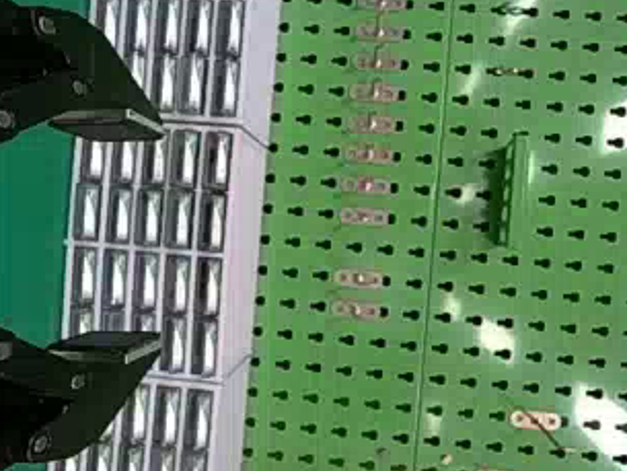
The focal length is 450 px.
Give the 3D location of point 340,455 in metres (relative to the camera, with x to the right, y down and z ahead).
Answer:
(0.044, 0.357, 0.716)

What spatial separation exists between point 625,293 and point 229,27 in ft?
2.314

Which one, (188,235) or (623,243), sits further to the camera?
(623,243)

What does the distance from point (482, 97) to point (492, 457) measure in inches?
22.78

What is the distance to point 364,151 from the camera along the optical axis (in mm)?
715

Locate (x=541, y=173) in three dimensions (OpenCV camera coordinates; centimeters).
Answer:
(36.3, -9.8, 67.7)

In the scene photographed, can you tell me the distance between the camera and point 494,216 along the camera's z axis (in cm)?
67.9

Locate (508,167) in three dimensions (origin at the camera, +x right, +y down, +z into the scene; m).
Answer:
(0.291, -0.101, 0.638)

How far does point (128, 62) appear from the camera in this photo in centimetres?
60.6

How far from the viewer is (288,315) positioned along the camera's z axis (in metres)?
0.730

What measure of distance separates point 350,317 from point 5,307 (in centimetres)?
45.2

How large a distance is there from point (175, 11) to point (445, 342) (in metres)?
0.615

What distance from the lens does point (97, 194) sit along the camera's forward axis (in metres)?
0.601

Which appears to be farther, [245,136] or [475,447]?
[475,447]

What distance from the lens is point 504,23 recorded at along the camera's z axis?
687mm

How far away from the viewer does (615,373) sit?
0.659 m

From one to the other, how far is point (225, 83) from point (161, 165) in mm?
134

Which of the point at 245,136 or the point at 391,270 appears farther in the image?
the point at 391,270

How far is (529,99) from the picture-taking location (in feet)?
2.234

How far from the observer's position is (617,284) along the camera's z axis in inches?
25.98

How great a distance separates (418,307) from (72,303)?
0.492m
